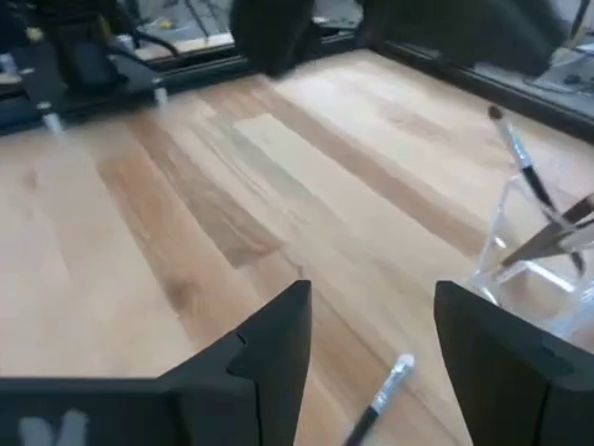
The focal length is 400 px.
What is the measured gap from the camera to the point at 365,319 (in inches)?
9.17

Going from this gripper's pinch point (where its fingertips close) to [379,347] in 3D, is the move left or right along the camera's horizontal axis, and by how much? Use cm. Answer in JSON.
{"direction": "right", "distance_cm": 2.5}

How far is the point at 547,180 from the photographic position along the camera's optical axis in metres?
0.33

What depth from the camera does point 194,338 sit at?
22.9 cm

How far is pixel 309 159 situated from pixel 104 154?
0.609 feet

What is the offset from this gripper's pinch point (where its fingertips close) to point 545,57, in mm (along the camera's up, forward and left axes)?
(84, 41, -76)

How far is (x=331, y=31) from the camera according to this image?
0.59 metres

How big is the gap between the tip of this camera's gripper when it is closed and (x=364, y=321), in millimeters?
131

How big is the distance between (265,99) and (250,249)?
0.24 metres

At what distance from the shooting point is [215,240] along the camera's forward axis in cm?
28.8

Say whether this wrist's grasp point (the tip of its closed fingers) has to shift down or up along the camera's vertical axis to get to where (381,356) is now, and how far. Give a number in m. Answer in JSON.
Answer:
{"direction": "down", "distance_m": 0.053}

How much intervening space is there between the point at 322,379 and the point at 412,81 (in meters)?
0.41

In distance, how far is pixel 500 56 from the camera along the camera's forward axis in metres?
0.15

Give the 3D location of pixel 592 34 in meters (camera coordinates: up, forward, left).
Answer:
(1.399, 2.763, -2.181)

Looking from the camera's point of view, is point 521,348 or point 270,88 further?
point 270,88

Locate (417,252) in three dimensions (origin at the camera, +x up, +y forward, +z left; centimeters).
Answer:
(-2.0, 27.1, -8.3)

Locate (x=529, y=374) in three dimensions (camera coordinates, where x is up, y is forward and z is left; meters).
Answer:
(-0.024, 0.060, -0.037)

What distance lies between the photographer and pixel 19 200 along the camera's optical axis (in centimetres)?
33.2

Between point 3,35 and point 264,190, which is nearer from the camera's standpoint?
point 264,190

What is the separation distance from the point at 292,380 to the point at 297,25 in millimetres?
112

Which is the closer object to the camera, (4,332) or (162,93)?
(4,332)

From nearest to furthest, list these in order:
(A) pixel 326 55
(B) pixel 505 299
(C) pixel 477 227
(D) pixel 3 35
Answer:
1. (B) pixel 505 299
2. (C) pixel 477 227
3. (A) pixel 326 55
4. (D) pixel 3 35

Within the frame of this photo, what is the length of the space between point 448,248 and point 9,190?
345 mm

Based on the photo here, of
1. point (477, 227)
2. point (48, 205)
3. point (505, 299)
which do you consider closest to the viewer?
point (505, 299)

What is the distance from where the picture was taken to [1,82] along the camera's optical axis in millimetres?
494

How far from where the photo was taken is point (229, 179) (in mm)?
344
